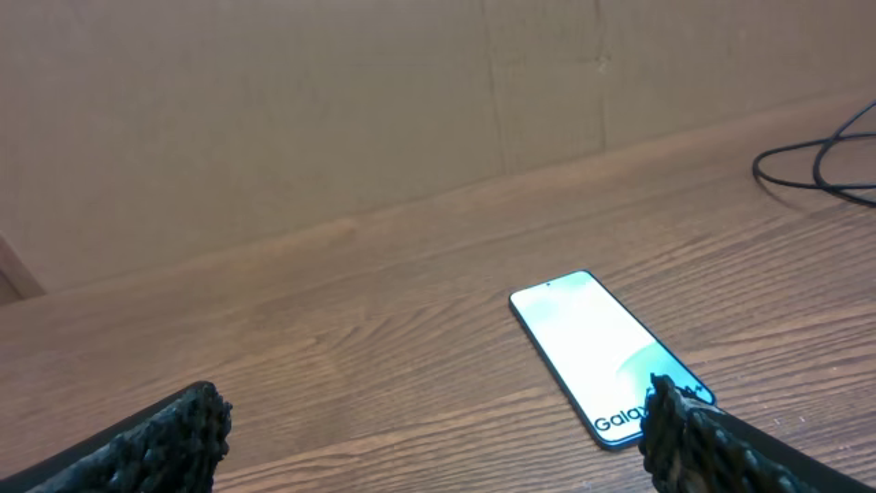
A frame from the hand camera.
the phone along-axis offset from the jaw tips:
17 centimetres
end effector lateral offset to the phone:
Right 11 centimetres
